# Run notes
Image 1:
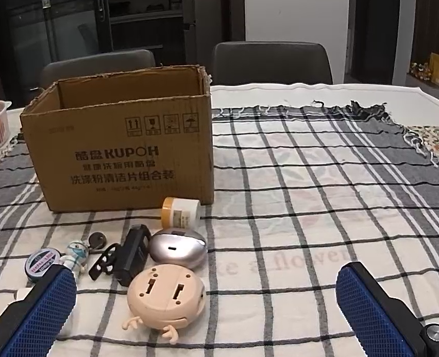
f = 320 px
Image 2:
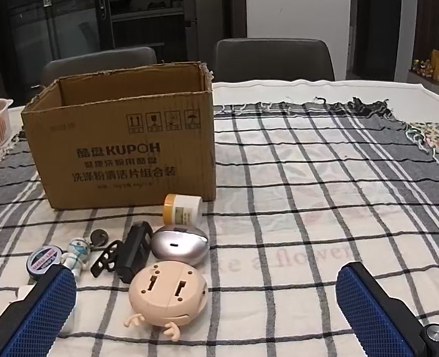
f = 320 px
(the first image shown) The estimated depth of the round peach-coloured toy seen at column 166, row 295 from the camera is 26 cm.
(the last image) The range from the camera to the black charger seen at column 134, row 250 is 31 cm.
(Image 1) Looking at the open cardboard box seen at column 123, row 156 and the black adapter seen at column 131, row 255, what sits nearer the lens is the black adapter.
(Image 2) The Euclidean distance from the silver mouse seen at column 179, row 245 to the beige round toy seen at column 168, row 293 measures 7 cm.
